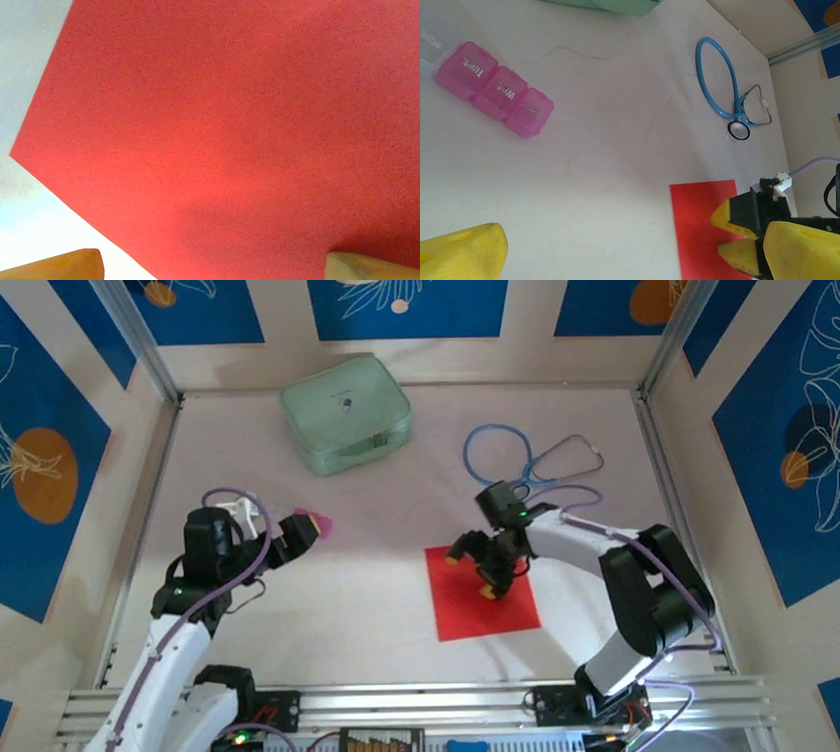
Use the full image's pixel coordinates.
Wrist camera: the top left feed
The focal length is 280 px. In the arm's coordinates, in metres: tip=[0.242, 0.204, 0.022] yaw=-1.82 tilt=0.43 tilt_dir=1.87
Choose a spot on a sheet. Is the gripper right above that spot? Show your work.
Sheet: pixel (235, 135)
Spot straight below the gripper: (230, 230)
Offset right in the image ≈ -0.001 m
Offset up in the image ≈ 0.040 m
Image right, in the arm's axes = (cos(yaw), sin(yaw)) = (cos(-1.82), sin(-1.82)) = (-0.247, -0.969)
Image up, in the arm's axes = (-sin(yaw), cos(yaw)) = (0.969, -0.247)
Move = offset right · image right + offset up · image up = -0.001 · (-0.247, -0.969) + 0.040 · (0.969, -0.247) = (0.039, -0.009) m
Goal = tip + move = (0.242, 0.204) + (0.039, -0.009) = (0.281, 0.195) m
Distance to move = √(0.039² + (-0.009)²) = 0.040 m
Lined up (within 0.02 m)? 0.040 ≥ 0.02, so no
